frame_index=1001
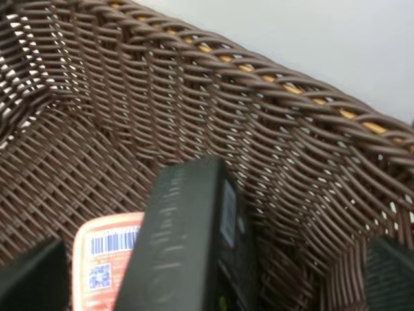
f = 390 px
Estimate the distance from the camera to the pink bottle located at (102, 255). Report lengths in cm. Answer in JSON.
{"value_cm": 18.6}

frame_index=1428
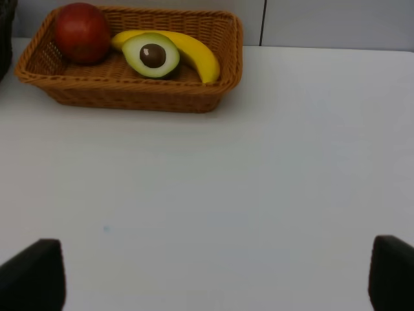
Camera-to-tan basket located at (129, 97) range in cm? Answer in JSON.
{"value_cm": 51.8}

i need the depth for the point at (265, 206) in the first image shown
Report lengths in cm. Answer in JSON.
{"value_cm": 21.8}

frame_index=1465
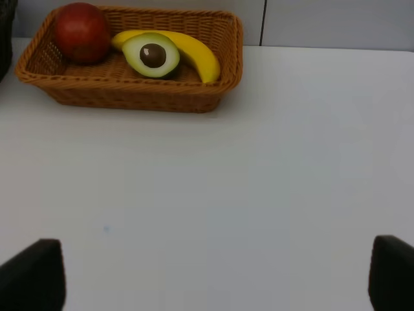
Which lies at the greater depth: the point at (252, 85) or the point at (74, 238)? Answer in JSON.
{"value": "point at (252, 85)"}

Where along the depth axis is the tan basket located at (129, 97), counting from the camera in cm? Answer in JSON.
{"value_cm": 52.0}

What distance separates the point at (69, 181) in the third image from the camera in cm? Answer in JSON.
{"value_cm": 47.0}

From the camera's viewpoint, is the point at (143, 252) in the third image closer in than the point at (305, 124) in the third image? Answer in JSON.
{"value": true}

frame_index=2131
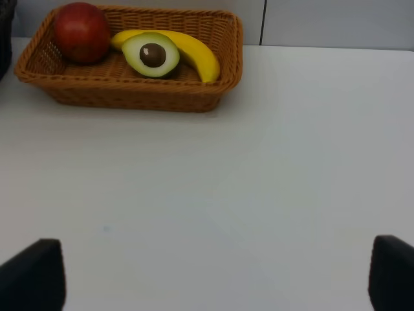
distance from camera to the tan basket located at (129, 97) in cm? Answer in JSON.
{"value_cm": 51.9}

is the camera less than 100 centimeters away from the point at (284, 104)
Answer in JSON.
{"value": true}

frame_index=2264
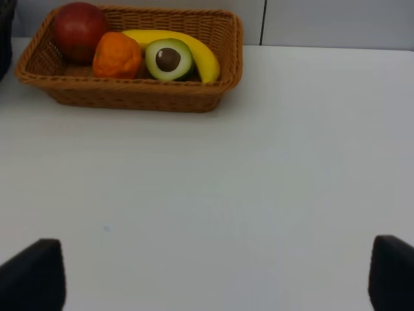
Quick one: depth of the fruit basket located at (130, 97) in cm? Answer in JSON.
{"value_cm": 52.0}

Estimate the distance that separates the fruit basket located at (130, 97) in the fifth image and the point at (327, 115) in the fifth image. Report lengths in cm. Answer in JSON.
{"value_cm": 27.5}

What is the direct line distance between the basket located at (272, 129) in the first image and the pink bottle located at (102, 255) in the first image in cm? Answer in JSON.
{"value_cm": 9.9}

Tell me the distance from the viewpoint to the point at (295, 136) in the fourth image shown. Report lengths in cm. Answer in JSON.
{"value_cm": 52.4}

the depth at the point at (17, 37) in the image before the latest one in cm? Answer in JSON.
{"value_cm": 66.9}

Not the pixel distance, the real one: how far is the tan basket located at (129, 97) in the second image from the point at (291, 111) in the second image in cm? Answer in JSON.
{"value_cm": 23.0}

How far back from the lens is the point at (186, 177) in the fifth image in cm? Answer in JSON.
{"value_cm": 47.4}

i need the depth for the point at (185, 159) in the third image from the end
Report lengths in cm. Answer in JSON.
{"value_cm": 49.5}

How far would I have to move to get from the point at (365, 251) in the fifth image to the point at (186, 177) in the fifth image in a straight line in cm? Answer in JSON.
{"value_cm": 21.4}

